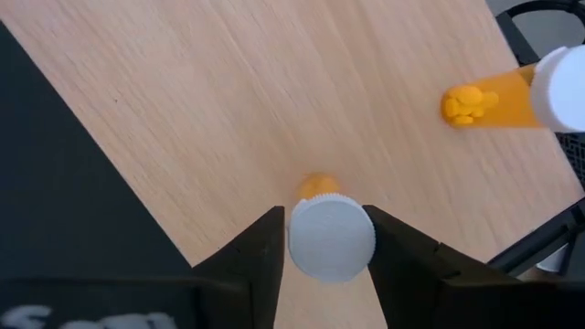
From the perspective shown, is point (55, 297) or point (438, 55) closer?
point (55, 297)

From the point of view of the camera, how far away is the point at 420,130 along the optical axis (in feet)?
0.487

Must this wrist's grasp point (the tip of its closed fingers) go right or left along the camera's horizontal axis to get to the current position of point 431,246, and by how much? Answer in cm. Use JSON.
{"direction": "right", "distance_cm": 2.3}

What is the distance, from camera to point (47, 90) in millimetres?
174

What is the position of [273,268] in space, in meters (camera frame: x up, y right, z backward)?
(-0.027, -0.005, -0.079)

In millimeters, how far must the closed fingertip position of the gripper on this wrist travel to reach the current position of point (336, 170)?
43

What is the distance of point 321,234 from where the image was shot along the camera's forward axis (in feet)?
0.286

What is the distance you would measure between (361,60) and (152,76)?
0.099 meters

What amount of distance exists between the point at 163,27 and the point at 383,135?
4.54 inches

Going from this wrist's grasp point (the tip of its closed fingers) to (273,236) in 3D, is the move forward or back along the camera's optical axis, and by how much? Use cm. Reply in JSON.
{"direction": "back", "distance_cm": 3.0}

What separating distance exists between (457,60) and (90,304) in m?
0.168

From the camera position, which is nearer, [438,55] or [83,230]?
[438,55]

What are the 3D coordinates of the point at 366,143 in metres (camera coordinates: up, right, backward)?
(0.011, 0.036, -0.147)

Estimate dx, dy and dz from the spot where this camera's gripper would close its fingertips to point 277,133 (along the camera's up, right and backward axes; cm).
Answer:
(3.4, -1.9, -3.4)

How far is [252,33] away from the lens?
0.451 ft

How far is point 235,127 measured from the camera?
14.2 centimetres

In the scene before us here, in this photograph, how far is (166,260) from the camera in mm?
191

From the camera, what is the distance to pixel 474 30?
14.5 centimetres

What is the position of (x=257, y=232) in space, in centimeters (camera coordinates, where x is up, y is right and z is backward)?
(-1.8, -1.0, -8.0)

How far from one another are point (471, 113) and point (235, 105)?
0.109 m

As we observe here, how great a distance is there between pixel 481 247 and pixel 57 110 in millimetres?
255

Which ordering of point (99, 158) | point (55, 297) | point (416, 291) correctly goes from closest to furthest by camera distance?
point (55, 297) → point (416, 291) → point (99, 158)

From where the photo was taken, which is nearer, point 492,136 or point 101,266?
point 492,136

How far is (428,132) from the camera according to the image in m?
0.149

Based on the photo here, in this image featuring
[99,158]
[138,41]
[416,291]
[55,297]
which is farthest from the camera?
[99,158]

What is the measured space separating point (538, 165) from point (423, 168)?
64 mm

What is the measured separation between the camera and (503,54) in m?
0.147
